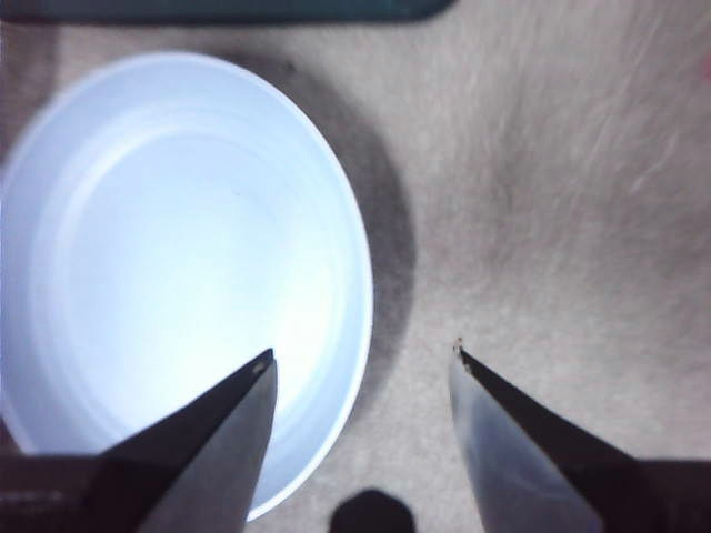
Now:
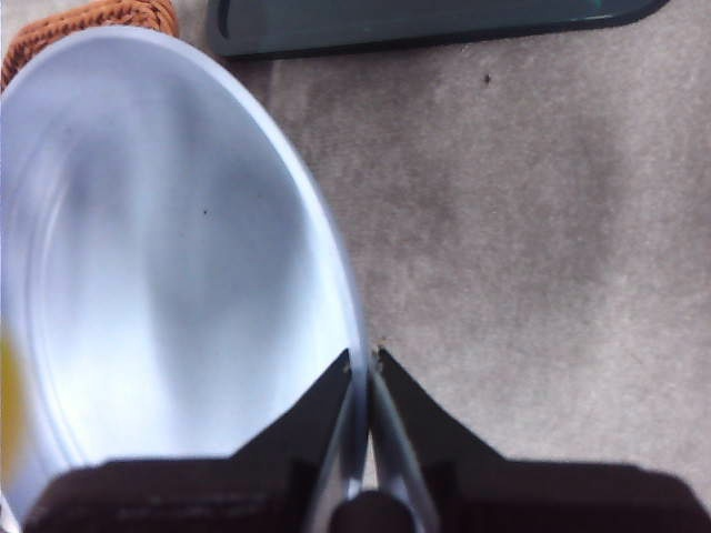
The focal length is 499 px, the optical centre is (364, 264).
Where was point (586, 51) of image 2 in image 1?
[382, 47]
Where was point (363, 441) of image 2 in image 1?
on the gripper
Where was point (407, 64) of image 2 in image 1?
[211, 45]
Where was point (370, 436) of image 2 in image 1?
on the gripper
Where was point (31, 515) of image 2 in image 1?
on the gripper
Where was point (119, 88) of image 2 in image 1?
out of view
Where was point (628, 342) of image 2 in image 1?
[420, 332]
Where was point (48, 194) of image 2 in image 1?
out of view
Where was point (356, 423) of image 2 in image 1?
on the gripper
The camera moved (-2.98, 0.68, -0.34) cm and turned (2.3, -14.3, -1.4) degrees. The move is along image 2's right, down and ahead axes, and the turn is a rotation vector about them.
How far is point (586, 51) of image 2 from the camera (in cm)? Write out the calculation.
Match in image 1: (382, 47)
Lens distortion: small
With the camera's turn undone = (382, 47) rotated by (-2.3, 14.3, 1.4) degrees = (514, 64)
Parallax in x = 514 - 586 = -72 px
Pixels from centre = 514 - 364 = 150 px
Depth = (focal length · move right - pixels from centre · move ahead) / parallax = (499 · (-2.98) - 150 · (-0.34)) / (-72) = (-1487.02 - (-51)) / (-72) = -1436.02 / (-72) = 19.9 cm
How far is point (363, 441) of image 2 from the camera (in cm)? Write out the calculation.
Match in image 1: it moves with the camera, so can't triangulate
Estimated depth ≈ 11.6 cm
